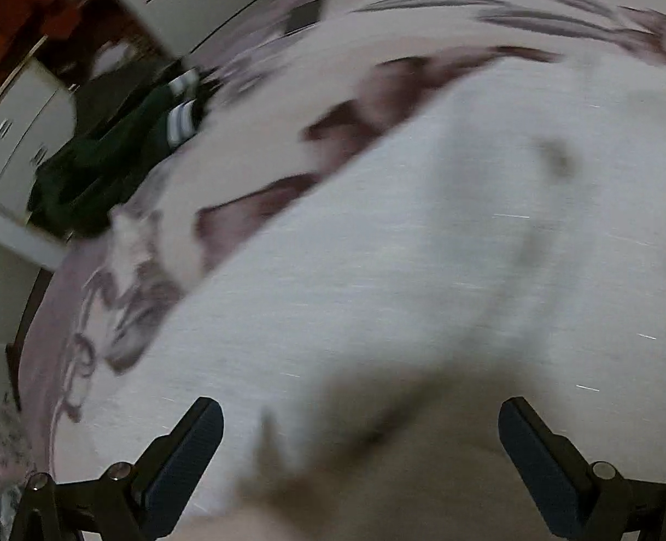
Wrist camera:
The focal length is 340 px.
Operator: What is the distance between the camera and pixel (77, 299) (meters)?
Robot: From where the picture was taken, pixel (77, 299) is about 0.394 m away.
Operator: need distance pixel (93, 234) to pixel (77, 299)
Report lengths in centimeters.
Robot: Measured in 3D, the distance from pixel (93, 234) to pixel (77, 299) is 11.0 cm.
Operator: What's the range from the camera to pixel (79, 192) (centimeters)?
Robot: The distance between the lens and pixel (79, 192) is 36.4 cm.
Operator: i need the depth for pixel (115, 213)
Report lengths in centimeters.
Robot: From the viewpoint of this photo, pixel (115, 213) is 40.8 cm away.
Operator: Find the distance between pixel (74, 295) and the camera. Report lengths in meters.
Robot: The range from the camera to pixel (74, 295) is 0.409 m.
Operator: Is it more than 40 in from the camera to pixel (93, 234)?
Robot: no
